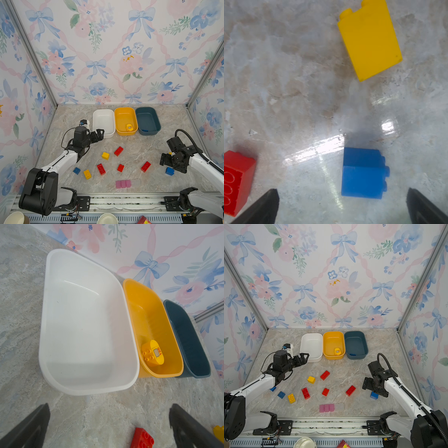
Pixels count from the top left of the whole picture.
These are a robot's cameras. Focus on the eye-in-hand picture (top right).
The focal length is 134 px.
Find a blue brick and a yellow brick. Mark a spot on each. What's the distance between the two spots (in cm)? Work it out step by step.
Blue brick: pixel (363, 174), depth ≈ 11.8 cm
Yellow brick: pixel (369, 39), depth ≈ 8.7 cm
Gap in the image plane ≈ 9.4 cm
Depth gap = 11.8 - 8.7 = 3.1 cm
Straight-line distance = sqrt(gap in the image plane^2 + depth gap^2) = sqrt(9.4^2 + 3.1^2) = 9.9 cm
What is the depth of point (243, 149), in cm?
15.4
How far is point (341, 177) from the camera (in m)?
0.16
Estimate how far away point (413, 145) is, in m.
0.14
